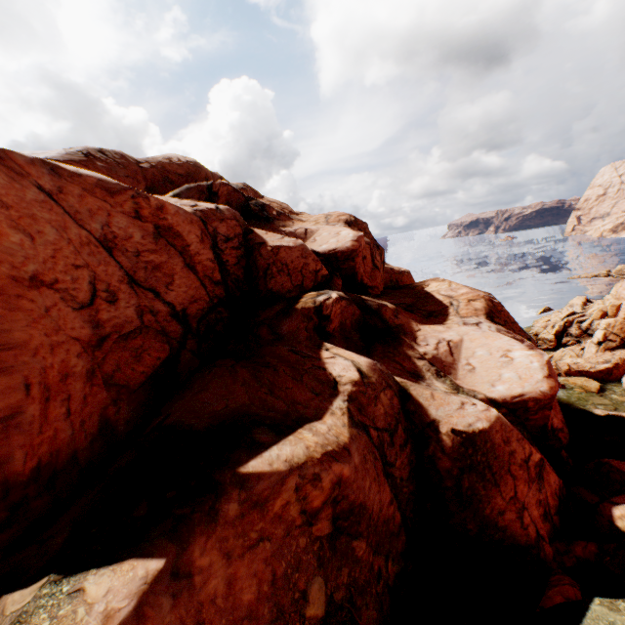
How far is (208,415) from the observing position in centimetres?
1089

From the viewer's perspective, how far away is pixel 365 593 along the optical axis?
9.19 metres

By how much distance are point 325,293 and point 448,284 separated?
13.6 m

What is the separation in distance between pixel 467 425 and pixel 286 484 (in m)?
9.54

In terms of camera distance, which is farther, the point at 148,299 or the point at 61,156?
the point at 61,156

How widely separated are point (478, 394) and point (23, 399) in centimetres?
1867

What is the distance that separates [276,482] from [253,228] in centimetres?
2152

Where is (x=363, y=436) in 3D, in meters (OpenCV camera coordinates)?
(1.86, 4.47, 11.31)

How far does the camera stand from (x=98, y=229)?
14.0 m

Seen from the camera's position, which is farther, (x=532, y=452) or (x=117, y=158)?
(x=117, y=158)

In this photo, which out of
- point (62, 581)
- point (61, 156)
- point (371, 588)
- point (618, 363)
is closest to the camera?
point (62, 581)

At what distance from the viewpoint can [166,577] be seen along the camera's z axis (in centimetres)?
546

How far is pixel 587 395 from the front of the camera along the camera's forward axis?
1246 inches

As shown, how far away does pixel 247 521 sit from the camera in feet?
23.6

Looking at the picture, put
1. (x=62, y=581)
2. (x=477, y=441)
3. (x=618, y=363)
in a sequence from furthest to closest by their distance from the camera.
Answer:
(x=618, y=363) > (x=477, y=441) > (x=62, y=581)

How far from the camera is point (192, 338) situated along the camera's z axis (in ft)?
57.7

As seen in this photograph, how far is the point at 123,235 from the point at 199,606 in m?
15.0

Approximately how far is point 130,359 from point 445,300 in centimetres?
2195

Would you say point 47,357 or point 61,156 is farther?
point 61,156

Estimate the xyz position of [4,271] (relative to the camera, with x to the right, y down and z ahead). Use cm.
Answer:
(-944, -124, 958)

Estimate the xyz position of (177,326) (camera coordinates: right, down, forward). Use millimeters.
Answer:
(-7243, 758, 16734)

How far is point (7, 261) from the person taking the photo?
9828 mm

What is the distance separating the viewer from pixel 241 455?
827cm
